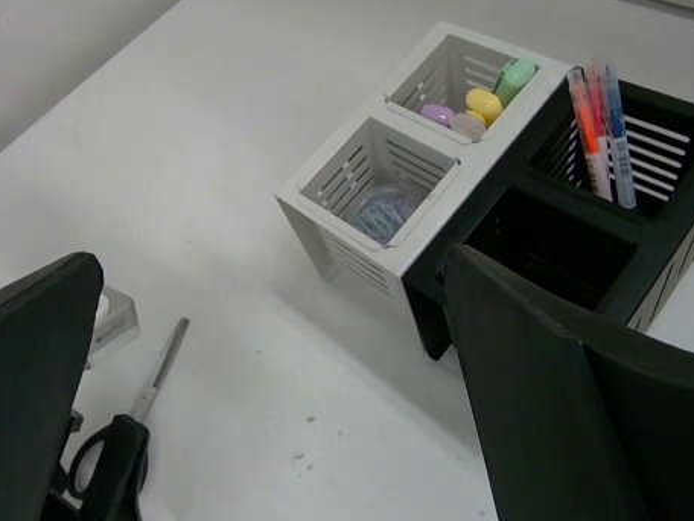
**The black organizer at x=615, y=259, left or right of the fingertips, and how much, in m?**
right: 0.185 m

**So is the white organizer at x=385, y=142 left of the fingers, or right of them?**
right

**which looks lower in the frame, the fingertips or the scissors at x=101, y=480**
the scissors at x=101, y=480

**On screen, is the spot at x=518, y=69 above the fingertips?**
yes

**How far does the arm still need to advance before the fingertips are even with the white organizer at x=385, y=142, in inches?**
8.4 in

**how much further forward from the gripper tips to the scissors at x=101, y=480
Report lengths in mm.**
30 mm

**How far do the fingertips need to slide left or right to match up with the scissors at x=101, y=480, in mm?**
left: 131 mm

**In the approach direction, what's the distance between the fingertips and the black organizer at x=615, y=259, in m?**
0.099 m

